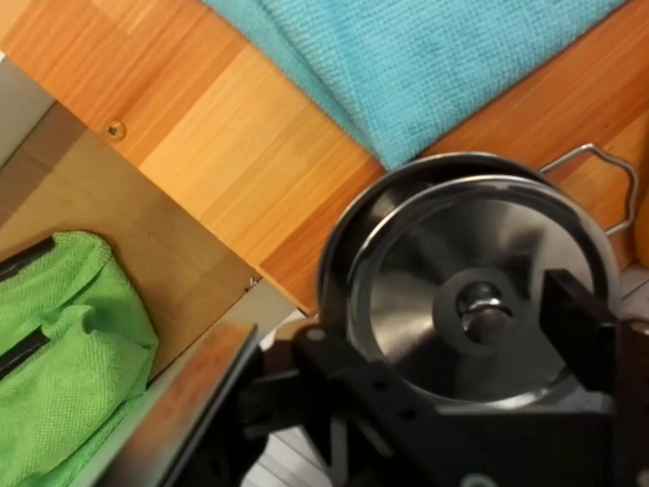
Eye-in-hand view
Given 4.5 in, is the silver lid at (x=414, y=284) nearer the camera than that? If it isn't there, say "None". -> No
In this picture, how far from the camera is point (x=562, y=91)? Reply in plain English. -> Somewhere near 7.4 in.
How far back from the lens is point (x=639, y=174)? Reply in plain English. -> 7.8 in from the camera.
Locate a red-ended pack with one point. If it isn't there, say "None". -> None
